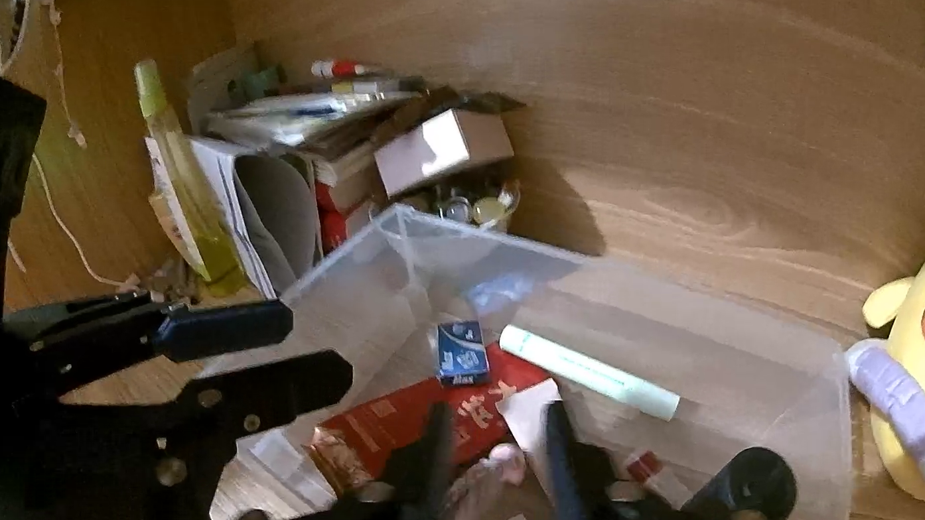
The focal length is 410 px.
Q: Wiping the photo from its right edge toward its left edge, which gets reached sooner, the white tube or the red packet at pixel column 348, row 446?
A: The white tube
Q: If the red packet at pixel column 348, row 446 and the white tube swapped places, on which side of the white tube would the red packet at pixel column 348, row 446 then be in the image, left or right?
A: Right
